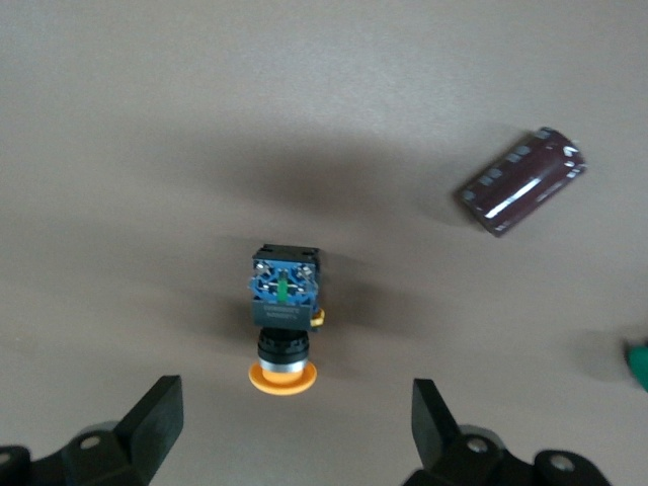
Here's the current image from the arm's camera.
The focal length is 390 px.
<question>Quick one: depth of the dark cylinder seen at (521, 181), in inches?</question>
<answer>About 7.3 inches.</answer>
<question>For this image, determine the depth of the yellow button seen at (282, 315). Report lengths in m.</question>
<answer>About 0.208 meters.</answer>
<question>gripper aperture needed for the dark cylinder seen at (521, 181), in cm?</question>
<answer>About 3.1 centimeters.</answer>
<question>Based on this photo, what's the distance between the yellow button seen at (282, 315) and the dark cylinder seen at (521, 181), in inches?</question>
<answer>About 5.3 inches.</answer>
